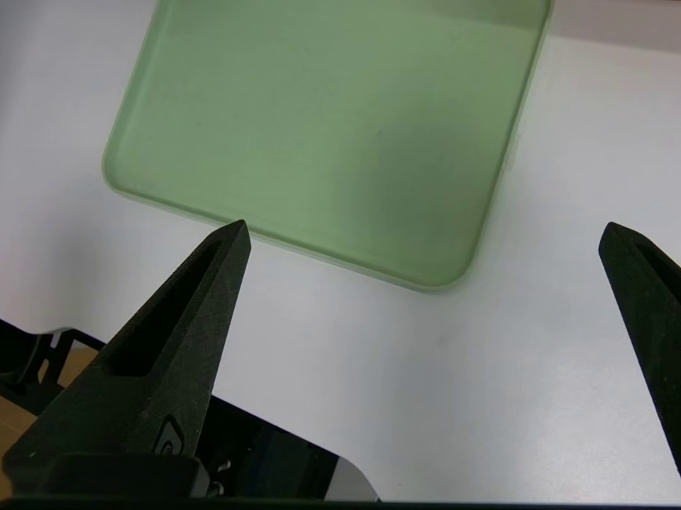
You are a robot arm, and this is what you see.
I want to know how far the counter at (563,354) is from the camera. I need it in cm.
31.1 centimetres
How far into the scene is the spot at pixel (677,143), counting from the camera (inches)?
12.0 inches
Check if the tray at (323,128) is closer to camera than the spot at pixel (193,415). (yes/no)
No
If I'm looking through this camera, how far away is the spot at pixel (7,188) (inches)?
21.3 inches
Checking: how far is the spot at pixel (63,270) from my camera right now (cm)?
49.3 centimetres
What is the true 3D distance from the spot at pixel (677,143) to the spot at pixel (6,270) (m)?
0.640 metres
